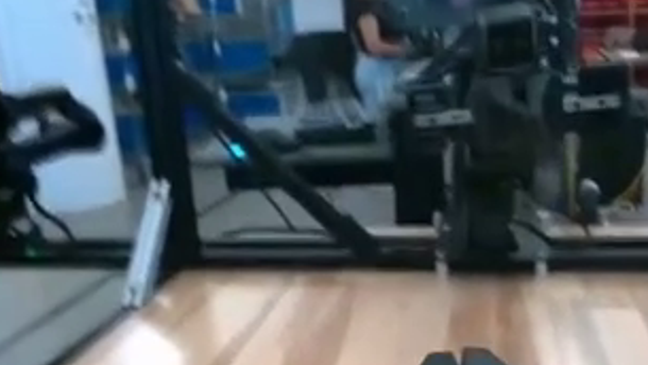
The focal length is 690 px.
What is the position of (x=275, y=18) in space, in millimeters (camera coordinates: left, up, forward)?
(273, 950, 4210)

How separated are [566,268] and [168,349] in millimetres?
428

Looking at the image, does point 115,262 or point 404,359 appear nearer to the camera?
point 404,359

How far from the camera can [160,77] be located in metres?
0.788

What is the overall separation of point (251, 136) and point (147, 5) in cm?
17.4

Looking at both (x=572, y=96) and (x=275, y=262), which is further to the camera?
(x=275, y=262)

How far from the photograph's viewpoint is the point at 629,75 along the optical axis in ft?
1.873

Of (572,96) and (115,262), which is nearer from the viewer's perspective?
(572,96)

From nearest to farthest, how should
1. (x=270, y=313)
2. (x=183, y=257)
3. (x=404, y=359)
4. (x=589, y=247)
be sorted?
(x=404, y=359)
(x=270, y=313)
(x=589, y=247)
(x=183, y=257)

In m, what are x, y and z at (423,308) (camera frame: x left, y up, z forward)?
(-0.098, -0.124, 0.660)

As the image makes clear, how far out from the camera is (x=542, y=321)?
0.612 meters

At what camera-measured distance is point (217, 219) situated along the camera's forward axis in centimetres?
93.3

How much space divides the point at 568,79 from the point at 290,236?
41.8 centimetres

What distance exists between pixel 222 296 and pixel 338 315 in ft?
0.463

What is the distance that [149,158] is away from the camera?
809mm

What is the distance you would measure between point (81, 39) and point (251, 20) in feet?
4.374

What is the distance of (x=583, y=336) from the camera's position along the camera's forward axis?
57.5 centimetres

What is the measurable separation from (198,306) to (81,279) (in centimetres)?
18.2

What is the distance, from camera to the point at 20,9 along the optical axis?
117.42 inches

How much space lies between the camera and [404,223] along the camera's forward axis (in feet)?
3.730

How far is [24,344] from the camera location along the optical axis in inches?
25.02

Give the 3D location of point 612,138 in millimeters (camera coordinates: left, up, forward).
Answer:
(-246, 37, 573)

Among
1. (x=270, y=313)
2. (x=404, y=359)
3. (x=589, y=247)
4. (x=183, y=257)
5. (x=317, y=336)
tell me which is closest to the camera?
(x=404, y=359)
